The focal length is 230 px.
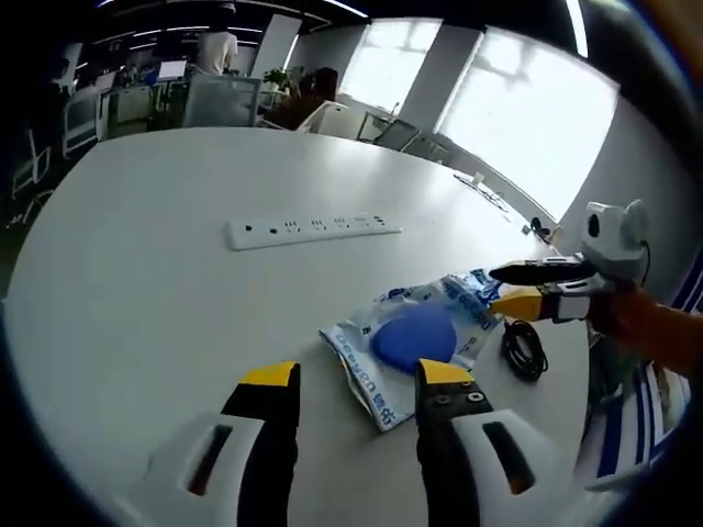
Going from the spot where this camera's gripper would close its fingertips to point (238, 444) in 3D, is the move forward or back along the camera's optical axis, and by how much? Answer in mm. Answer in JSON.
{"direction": "back", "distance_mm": 81}

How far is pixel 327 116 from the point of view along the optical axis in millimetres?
2785

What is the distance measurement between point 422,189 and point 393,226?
350 millimetres

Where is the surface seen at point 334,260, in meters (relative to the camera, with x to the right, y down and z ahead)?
(-0.029, -0.002, 0.295)

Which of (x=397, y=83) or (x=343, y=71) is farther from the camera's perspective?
(x=343, y=71)

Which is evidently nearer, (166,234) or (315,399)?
(315,399)

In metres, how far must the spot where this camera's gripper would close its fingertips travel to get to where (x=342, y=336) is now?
0.07

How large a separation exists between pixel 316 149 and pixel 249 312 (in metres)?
0.58

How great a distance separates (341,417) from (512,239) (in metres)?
0.87

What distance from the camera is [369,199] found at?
476mm

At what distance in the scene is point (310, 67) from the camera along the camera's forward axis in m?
3.83

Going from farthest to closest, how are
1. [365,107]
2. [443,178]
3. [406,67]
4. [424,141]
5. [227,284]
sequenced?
[365,107] > [406,67] > [424,141] > [443,178] > [227,284]

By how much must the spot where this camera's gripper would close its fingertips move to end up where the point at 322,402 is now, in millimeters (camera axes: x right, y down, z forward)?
(-26, 64, 38)

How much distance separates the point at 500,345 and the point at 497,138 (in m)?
2.44

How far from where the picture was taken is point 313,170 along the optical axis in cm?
49.4

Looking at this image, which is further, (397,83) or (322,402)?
(397,83)

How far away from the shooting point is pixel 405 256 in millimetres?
362

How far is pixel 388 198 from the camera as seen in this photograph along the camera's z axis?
51.9 cm

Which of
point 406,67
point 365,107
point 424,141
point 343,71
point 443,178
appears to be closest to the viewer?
point 443,178

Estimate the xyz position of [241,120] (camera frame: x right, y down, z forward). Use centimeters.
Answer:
(-68.5, -83.4, 104.7)

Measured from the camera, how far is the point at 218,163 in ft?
1.26

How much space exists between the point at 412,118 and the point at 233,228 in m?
2.98

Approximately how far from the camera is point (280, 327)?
20.0 cm

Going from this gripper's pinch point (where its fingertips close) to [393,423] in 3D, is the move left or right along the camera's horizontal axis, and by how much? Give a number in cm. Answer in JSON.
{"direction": "right", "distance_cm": 3.2}

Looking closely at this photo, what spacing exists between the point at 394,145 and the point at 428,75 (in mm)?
2042

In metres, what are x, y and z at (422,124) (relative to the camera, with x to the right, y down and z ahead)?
(0.799, -1.693, 2.414)

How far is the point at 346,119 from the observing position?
3036 millimetres
